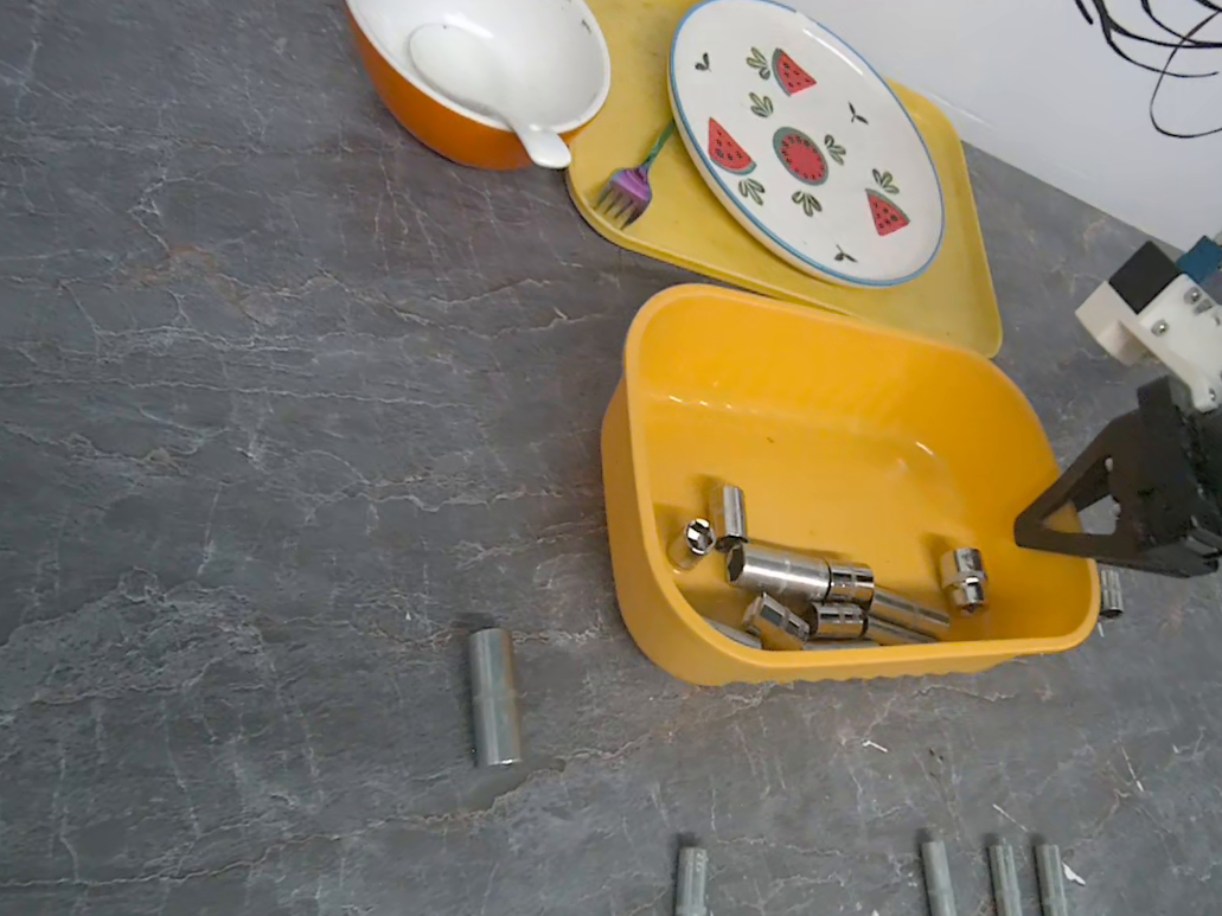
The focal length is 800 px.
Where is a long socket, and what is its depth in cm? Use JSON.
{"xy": [690, 852], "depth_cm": 31.5}
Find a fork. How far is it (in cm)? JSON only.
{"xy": [627, 191], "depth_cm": 42.7}
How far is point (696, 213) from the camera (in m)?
0.451
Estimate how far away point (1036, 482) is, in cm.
42.9
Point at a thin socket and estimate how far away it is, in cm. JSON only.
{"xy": [492, 645], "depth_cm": 30.0}
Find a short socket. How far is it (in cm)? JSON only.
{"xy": [776, 571], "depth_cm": 36.6}
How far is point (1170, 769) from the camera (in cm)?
48.9
